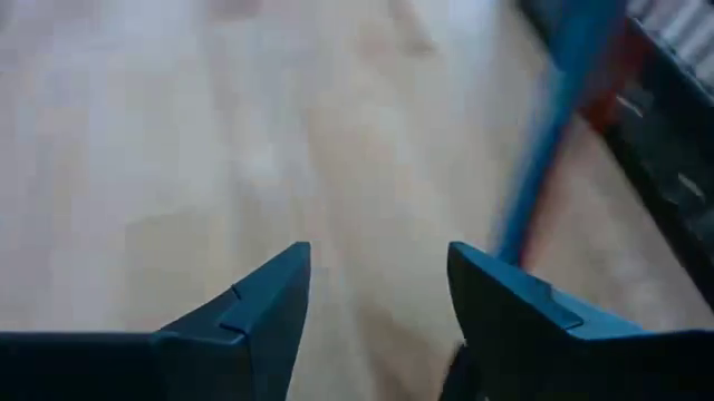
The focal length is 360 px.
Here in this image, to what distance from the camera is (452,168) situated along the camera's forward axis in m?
0.169

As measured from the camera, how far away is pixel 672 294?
0.128m

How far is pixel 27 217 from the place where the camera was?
0.543ft

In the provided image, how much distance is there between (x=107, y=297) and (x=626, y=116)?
233 millimetres

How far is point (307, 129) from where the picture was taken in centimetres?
18.7

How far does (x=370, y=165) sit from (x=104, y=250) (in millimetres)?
123

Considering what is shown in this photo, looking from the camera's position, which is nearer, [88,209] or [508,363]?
[508,363]

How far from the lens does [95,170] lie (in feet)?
0.586

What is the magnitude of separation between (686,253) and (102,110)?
0.924ft

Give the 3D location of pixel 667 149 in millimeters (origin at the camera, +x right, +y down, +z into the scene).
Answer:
(126, -21, 146)

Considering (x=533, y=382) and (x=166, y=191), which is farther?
(x=166, y=191)

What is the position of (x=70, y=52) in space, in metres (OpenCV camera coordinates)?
(-0.179, -0.093, 0.225)

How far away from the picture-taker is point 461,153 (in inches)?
6.85

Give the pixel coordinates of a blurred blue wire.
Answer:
(549, 156)

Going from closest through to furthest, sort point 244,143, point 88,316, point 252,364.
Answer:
point 252,364 < point 88,316 < point 244,143

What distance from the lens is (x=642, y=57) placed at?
148 mm

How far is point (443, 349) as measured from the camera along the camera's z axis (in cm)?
12.6

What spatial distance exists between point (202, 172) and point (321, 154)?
0.192 ft
